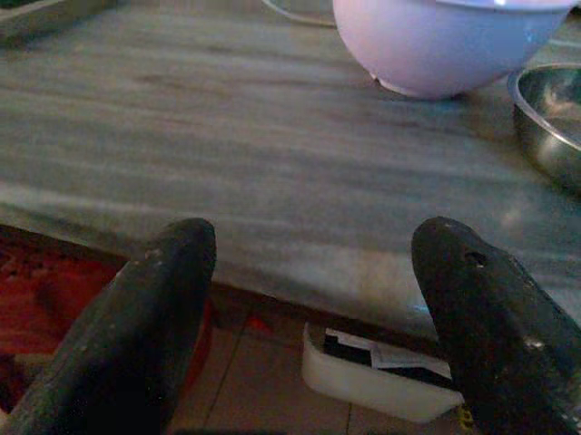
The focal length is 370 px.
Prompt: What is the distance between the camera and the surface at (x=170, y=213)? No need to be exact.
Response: approx. 6 in

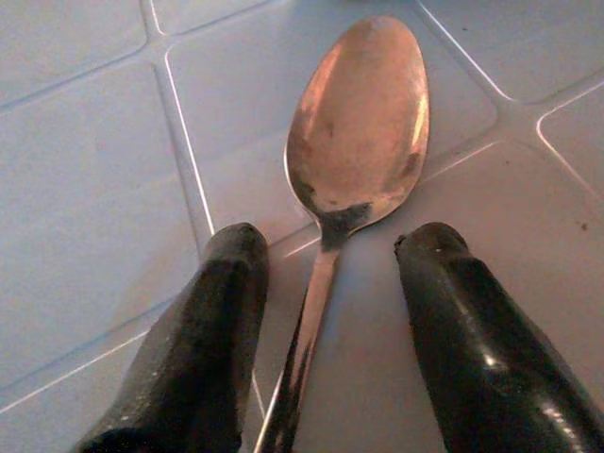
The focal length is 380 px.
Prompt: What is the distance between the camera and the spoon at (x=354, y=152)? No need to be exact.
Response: approx. 4 in

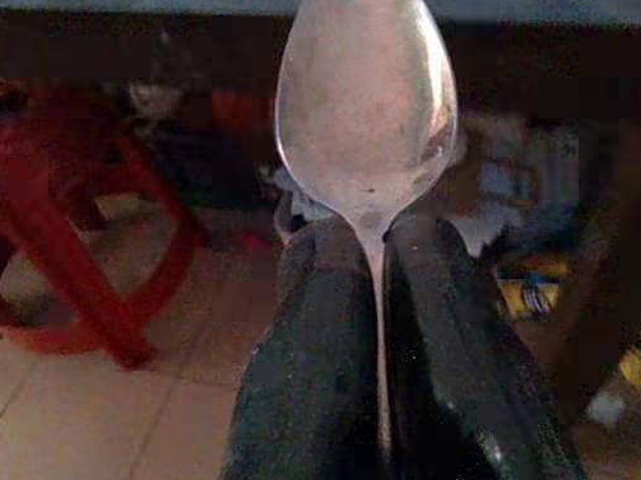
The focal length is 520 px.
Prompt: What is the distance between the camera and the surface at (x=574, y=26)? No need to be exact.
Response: approx. 10 in

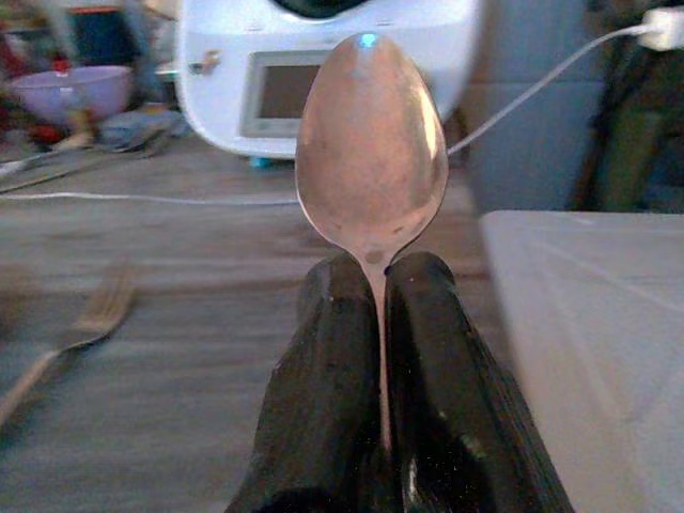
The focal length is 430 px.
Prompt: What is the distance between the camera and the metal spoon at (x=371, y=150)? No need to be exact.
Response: approx. 5 in

